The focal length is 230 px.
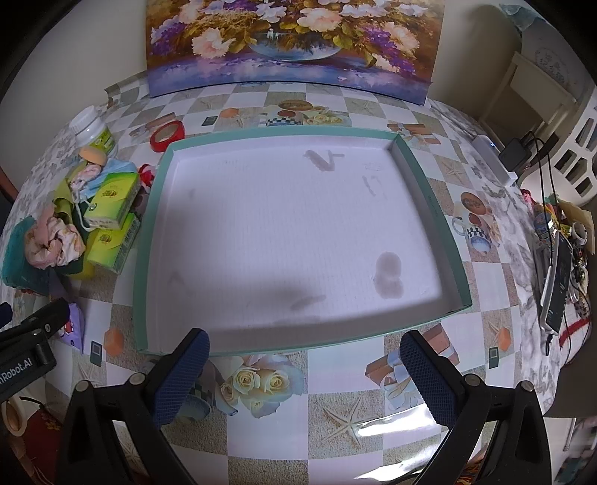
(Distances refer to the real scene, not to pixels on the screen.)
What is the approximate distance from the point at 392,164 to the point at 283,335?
24.0 cm

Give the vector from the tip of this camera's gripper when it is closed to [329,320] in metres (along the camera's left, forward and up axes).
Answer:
(-0.021, 0.054, -0.010)

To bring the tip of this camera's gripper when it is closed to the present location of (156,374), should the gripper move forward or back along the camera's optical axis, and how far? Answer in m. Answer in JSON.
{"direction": "back", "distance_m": 0.066}

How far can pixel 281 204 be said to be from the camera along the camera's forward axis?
0.724 ft

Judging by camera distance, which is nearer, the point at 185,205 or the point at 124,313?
the point at 124,313

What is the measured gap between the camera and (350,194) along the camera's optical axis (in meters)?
0.232

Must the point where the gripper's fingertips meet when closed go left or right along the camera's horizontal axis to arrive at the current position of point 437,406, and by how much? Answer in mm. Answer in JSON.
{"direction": "right", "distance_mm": 50}

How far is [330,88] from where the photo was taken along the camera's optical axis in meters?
0.334

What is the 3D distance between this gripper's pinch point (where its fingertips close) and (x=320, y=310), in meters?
0.058

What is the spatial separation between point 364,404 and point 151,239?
0.240 meters

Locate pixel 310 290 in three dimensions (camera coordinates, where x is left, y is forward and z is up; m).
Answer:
(-0.006, 0.191, -0.023)

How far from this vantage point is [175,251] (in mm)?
194

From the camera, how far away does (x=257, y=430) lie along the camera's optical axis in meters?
0.146

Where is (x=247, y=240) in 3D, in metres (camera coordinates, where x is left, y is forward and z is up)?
(0.050, 0.203, 0.020)

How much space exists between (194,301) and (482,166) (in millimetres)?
494

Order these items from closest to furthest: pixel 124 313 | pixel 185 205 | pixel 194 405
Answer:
pixel 194 405, pixel 124 313, pixel 185 205

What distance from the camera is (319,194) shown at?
22.9cm

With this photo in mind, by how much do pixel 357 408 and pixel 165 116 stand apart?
1.590 ft

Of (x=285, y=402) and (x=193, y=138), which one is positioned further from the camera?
(x=193, y=138)

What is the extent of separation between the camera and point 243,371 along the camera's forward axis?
0.539ft

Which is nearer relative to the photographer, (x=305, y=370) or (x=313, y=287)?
(x=305, y=370)

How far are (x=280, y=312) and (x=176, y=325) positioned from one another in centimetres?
9.2

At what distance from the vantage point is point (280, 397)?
15.9 cm

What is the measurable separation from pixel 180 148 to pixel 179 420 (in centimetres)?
28.5

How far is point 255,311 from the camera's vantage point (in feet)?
0.593

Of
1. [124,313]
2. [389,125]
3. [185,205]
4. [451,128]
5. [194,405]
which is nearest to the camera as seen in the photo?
[194,405]

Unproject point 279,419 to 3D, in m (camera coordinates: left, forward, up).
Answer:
(0.019, 0.151, -0.125)
